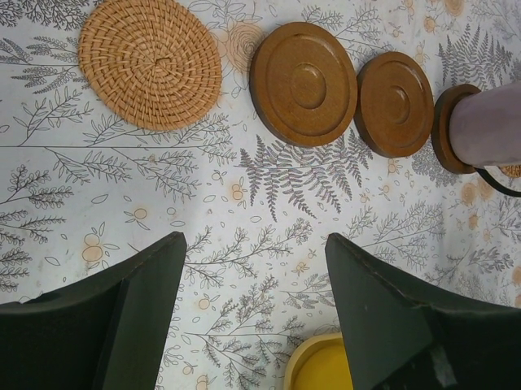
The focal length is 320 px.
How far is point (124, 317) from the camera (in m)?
0.084
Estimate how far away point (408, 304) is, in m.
0.070
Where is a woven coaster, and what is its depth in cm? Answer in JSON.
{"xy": [151, 60], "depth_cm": 22.8}
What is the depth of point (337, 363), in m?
0.275
